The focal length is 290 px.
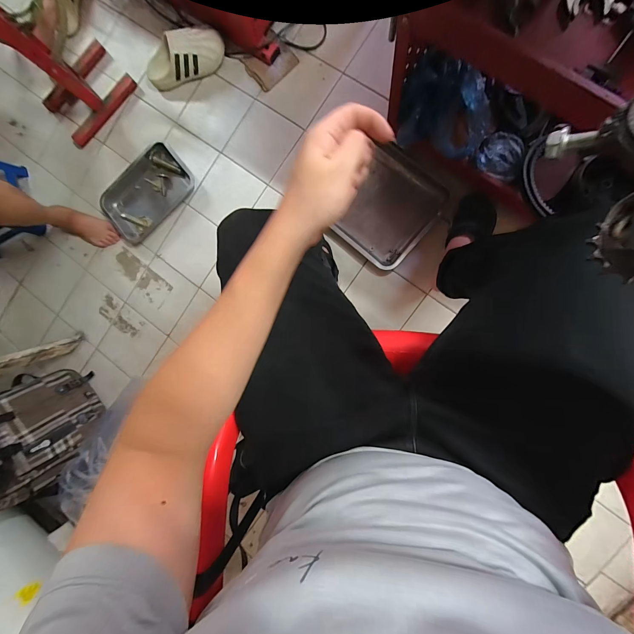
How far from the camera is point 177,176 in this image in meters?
0.916

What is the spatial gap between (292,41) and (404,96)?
1.477 feet

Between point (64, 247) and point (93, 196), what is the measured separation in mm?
194

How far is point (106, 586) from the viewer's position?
163 mm

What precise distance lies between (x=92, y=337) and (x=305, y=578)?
43.41 inches

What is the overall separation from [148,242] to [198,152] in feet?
1.066

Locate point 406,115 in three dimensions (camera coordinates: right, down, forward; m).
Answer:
(0.207, -0.467, 0.664)

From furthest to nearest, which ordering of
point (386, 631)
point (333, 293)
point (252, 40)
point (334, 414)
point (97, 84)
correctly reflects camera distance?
point (97, 84)
point (252, 40)
point (333, 293)
point (334, 414)
point (386, 631)

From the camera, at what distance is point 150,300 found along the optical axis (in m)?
0.949

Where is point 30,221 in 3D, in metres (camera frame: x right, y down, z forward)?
(-0.750, -0.249, 0.750)

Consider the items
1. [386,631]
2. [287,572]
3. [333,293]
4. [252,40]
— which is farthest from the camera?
[252,40]

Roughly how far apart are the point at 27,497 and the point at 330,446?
0.958m

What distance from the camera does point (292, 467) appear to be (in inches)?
12.24

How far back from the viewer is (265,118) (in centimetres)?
87.5

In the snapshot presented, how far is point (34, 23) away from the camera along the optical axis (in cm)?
76.7

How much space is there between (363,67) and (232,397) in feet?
3.221

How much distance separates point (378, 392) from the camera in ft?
1.132

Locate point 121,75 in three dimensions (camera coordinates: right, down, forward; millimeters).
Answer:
(-619, -762, 905)

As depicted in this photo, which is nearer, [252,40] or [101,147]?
[252,40]

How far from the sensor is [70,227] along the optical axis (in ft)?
2.899

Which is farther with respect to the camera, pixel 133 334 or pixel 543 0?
pixel 133 334

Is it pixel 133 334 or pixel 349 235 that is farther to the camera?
pixel 133 334

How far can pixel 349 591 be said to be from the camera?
17.2 cm
